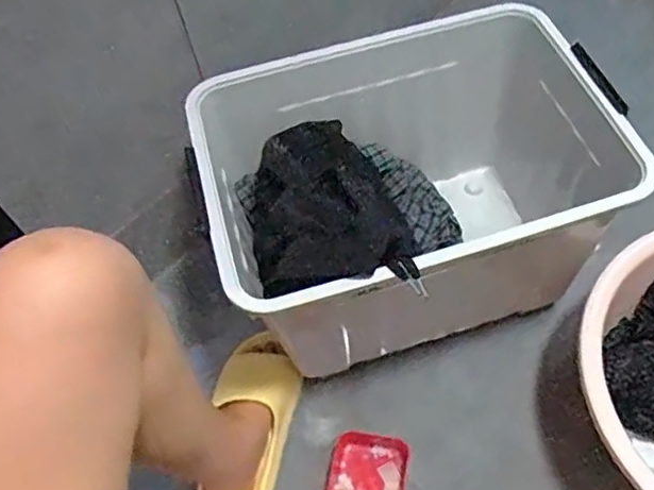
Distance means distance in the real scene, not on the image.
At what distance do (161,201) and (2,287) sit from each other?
17.11 inches

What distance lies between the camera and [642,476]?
2.088 feet

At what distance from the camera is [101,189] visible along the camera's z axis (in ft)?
2.691

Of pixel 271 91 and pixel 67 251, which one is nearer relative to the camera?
pixel 67 251

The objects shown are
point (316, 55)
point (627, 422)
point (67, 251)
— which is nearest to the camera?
point (67, 251)

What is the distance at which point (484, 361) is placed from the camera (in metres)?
0.847

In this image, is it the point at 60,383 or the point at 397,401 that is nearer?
the point at 60,383

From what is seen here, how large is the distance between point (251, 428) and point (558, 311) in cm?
42.9

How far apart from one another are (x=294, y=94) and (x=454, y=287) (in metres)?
0.324

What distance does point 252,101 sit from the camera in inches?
31.30

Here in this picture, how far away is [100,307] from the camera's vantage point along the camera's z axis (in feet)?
1.388

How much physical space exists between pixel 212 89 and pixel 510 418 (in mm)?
566

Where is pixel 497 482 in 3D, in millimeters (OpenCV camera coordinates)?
(221, 307, 818)

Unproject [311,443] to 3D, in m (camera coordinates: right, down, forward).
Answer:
(-0.019, 0.254, 0.823)

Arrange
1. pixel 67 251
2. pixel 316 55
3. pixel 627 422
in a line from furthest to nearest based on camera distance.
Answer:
pixel 316 55 → pixel 627 422 → pixel 67 251

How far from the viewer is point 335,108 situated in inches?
33.13

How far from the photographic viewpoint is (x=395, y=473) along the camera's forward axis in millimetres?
767

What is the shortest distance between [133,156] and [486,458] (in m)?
0.588

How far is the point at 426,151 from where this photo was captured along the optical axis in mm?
946

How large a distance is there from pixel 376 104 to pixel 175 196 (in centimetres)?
28.9

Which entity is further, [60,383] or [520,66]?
[520,66]

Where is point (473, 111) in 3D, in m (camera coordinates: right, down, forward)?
(0.208, -0.189, 0.890)

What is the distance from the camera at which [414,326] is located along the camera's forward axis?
0.857 meters
